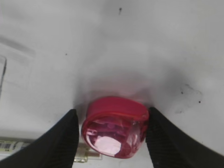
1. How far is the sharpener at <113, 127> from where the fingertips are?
1.7 centimetres
